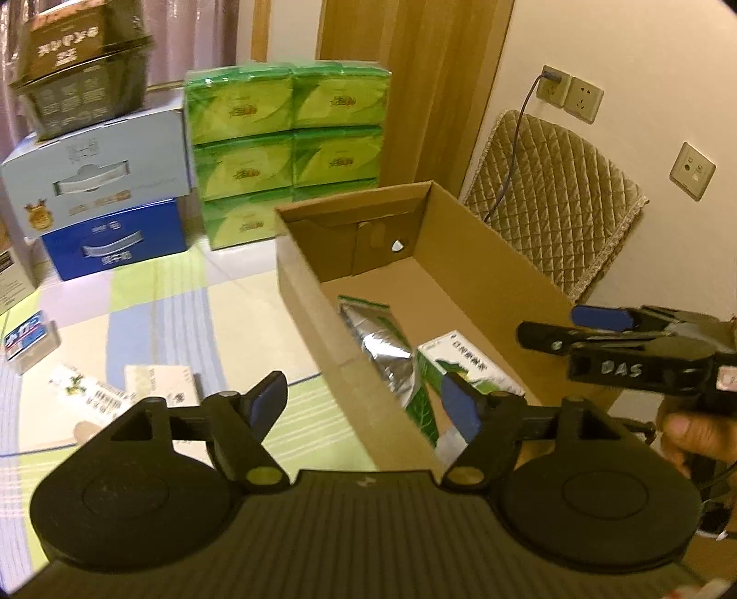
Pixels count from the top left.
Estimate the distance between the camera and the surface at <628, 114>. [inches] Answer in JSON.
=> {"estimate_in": 19.4}
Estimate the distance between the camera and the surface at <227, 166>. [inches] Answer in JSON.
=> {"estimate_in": 15.7}
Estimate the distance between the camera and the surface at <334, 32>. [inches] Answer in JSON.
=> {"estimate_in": 19.9}
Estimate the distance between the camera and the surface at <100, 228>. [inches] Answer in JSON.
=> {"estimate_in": 14.5}
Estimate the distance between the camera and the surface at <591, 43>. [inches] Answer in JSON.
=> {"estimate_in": 19.1}
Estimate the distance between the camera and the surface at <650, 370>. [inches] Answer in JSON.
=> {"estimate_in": 4.8}
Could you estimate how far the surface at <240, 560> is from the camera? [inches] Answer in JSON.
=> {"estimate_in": 1.5}
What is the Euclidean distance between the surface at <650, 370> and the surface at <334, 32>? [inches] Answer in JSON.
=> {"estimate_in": 26.8}
